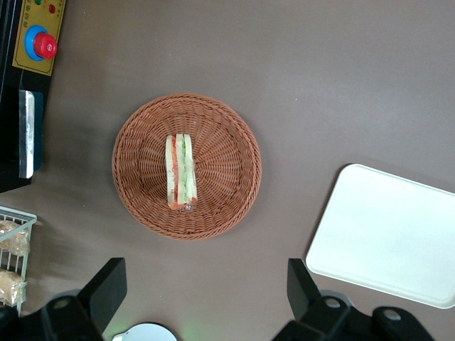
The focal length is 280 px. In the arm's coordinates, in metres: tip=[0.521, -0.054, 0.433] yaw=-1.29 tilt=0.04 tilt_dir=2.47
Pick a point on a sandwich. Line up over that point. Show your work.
Sandwich: at (181, 172)
Where the gripper would land: (228, 161)
Offset right in the picture ≈ -0.084 m
Offset up in the picture ≈ -0.009 m
Picture right, in the arm's axes = (cos(yaw), sin(yaw)) = (cos(-1.29), sin(-1.29)) = (0.277, -0.961)
Picture up, in the arm's axes = (-sin(yaw), cos(yaw)) = (0.961, 0.277)
Move = offset right × picture right + offset up × picture up = -0.084 × (0.277, -0.961) + (-0.009) × (0.961, 0.277) = (-0.032, 0.078) m
New position = tip + move = (0.521, -0.054) + (-0.032, 0.078) = (0.489, 0.024) m
Length of the move = √((-0.032)² + 0.078²) = 0.084 m
Already lined up (within 0.02 m)? 0.084 ≥ 0.02, so no
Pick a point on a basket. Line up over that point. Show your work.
Basket: at (227, 142)
Where the gripper would land: (228, 161)
Offset right in the picture ≈ -0.001 m
Offset up in the picture ≈ 0.041 m
Picture right, in the arm's axes = (cos(yaw), sin(yaw)) = (cos(-1.29), sin(-1.29)) = (0.277, -0.961)
Picture up, in the arm's axes = (-sin(yaw), cos(yaw)) = (0.961, 0.277)
Move = offset right × picture right + offset up × picture up = -0.001 × (0.277, -0.961) + 0.041 × (0.961, 0.277) = (0.039, 0.012) m
New position = tip + move = (0.521, -0.054) + (0.039, 0.012) = (0.560, -0.042) m
Length of the move = √(0.039² + 0.012²) = 0.041 m
Already lined up (within 0.02 m)? 0.041 ≥ 0.02, so no
